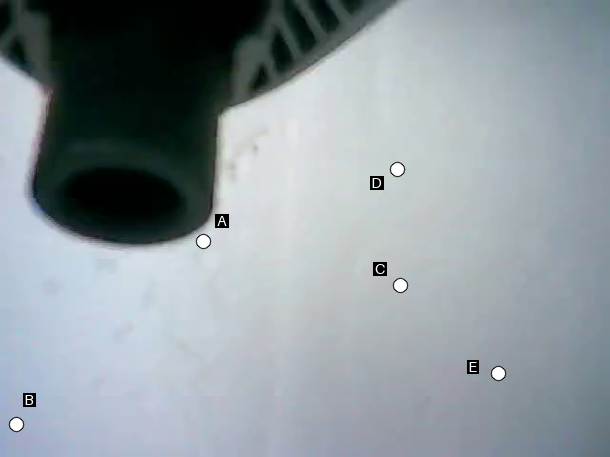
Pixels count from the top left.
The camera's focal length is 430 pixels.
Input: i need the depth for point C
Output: 24.6cm
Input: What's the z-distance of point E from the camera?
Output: 25.3cm
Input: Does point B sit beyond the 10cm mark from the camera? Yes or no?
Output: Yes
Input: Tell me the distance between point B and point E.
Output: 27.0cm
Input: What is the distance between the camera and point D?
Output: 24.3cm
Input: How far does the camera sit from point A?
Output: 23.7cm
